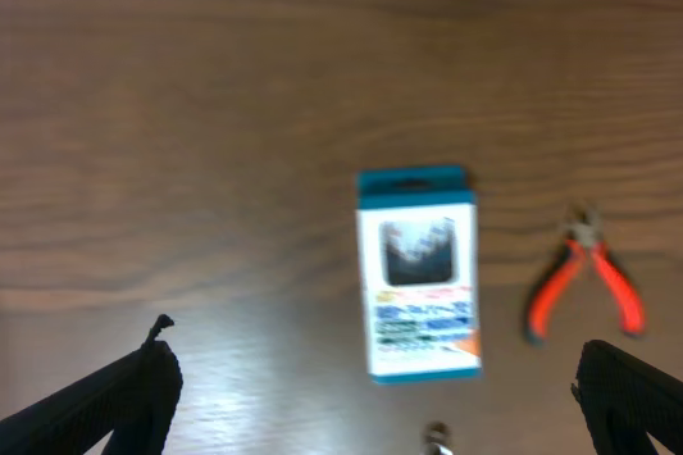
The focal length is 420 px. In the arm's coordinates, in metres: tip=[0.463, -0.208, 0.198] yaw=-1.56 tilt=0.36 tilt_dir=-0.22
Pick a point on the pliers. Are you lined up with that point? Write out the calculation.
Pliers: at (584, 242)
Going straight down, the gripper lands at: (351, 248)
Gap right in the picture ≈ 0.169 m
Gap up in the picture ≈ 0.005 m
Picture right, in the arm's axes = (cos(yaw), sin(yaw)) = (cos(-1.56), sin(-1.56)) = (0.011, -1.000)
Picture up, in the arm's axes = (-sin(yaw), cos(yaw)) = (1.000, 0.011)
Move = gap right × picture right + gap up × picture up = 0.169 × (0.011, -1.000) + 0.005 × (1.000, 0.011) = (0.007, -0.169) m
Goal = tip + move = (0.463, -0.208) + (0.007, -0.169) = (0.470, -0.377) m
Distance to move = √(0.007² + (-0.169)²) = 0.169 m
Lined up (within 0.02 m)? 0.169 ≥ 0.02, so no
